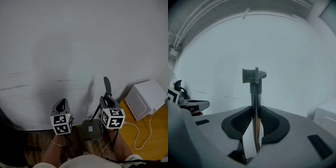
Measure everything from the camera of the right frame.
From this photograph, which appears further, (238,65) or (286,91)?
(238,65)

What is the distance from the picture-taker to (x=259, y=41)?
0.954 ft

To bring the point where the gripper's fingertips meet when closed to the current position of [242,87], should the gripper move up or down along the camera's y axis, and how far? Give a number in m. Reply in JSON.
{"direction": "up", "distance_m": 0.033}

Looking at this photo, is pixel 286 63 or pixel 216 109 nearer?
pixel 286 63

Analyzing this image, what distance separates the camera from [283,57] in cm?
26.4

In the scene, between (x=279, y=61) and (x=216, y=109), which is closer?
(x=279, y=61)

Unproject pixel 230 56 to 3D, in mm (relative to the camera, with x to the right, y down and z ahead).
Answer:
(-156, -195, 315)

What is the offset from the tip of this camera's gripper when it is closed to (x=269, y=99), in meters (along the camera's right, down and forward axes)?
(0.096, 0.041, 0.160)

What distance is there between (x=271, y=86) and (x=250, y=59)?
0.690 feet

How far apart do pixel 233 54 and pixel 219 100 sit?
0.34m

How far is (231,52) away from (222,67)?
0.12 metres

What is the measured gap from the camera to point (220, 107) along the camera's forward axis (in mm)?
308

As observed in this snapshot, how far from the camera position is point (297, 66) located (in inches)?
9.75

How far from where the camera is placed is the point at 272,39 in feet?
0.91

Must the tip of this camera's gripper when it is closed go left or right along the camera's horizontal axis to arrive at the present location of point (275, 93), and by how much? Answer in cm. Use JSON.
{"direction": "right", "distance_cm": 13.3}

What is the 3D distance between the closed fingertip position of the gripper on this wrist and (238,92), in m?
0.20

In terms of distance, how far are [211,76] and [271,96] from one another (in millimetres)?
448

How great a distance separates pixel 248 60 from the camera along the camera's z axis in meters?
0.29

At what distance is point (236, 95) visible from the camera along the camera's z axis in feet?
0.97

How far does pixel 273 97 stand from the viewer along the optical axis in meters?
0.27

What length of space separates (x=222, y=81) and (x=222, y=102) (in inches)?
5.58

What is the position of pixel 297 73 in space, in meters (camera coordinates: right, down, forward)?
(0.298, -0.068, 0.247)

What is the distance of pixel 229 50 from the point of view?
320 mm

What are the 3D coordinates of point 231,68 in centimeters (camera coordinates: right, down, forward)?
(-13.2, -9.8, 30.7)

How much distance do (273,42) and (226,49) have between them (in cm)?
36.0
